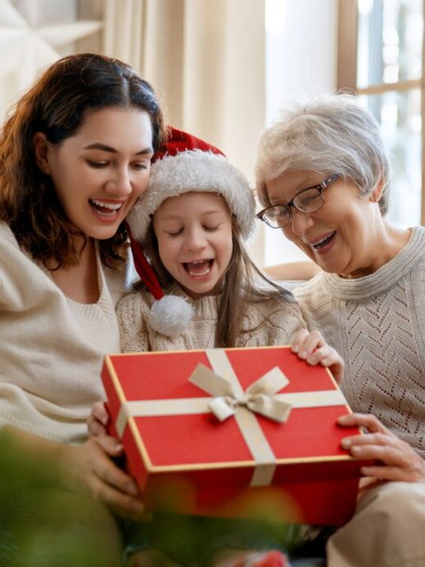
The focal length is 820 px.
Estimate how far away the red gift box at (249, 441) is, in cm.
119.8
